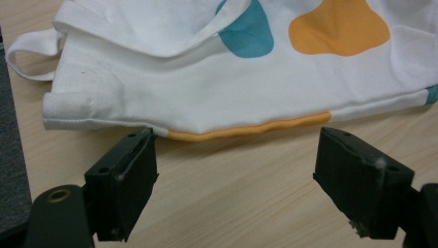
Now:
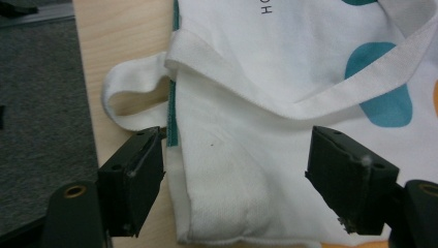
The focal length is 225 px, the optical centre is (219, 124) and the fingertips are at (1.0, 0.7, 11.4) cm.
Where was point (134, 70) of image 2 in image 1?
[38, 38]
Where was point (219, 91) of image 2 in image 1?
[105, 45]
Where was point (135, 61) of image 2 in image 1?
[38, 32]
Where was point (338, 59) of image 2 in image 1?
[208, 13]
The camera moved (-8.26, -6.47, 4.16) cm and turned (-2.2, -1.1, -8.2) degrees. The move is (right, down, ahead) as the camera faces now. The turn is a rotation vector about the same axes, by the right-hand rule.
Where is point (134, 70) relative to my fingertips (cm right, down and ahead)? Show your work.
Same point in image 1: (38, 38)
Lens distortion: small
Without the rotation = (38, 38) rotated by (2.2, 1.1, 8.2) degrees = (57, 4)
Parallax in x = 57 - 134 = -77 px
Pixels from centre = 57 - 219 = -162 px
Depth = (focal length * move right - pixels from centre * move ahead) / parallax = (225 * (-8.26) - (-162) * 4.16) / (-77) = (-1858.5 - (-673.92)) / (-77) = -1184.58 / (-77) = 15.4 cm
Right of the camera = (x - centre x) * depth / focal length = (134 - 219) * 15.4 / 225 = -5.8 cm
Down from the camera = (y - centre y) * depth / focal length = (70 - 124) * 15.4 / 225 = -3.7 cm
Offset = (right, down, depth) - fingertips = (-5.8, -3.7, 15.4) - (1.0, 0.7, 11.4) = (-6.8, -4.4, 4.0) cm
Between the fingers? no
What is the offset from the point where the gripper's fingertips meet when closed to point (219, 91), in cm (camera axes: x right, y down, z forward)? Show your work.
Same point in image 1: (105, 45)
Lens distortion: small
Without the rotation = (105, 45) rotated by (2.2, 1.1, 8.2) degrees = (122, 21)
Parallax in x = 122 - 219 = -97 px
Pixels from centre = 122 - 219 = -97 px
Depth = (focal length * move right - pixels from centre * move ahead) / parallax = (225 * (-8.26) - (-97) * 4.16) / (-97) = (-1858.5 - (-403.52)) / (-97) = -1454.98 / (-97) = 15.0 cm
Right of the camera = (x - centre x) * depth / focal length = (219 - 219) * 15.0 / 225 = 0.0 cm
Down from the camera = (y - centre y) * depth / focal length = (91 - 124) * 15.0 / 225 = -2.2 cm
Offset = (right, down, depth) - fingertips = (0.0, -2.2, 15.0) - (1.0, 0.7, 11.4) = (-1.0, -2.9, 3.6) cm
Between the fingers? no
